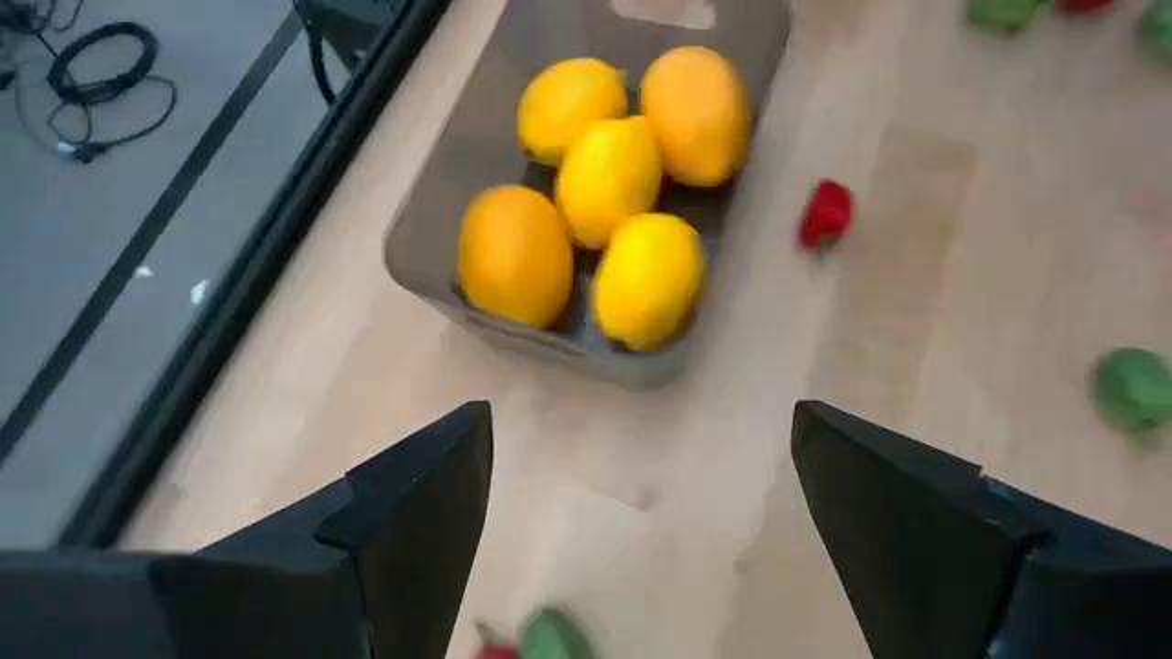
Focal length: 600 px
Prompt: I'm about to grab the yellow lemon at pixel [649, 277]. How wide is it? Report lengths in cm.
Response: approx. 5 centimetres

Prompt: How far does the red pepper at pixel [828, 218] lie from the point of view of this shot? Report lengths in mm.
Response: approx. 298 millimetres

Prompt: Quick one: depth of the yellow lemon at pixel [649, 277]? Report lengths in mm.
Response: approx. 268 millimetres

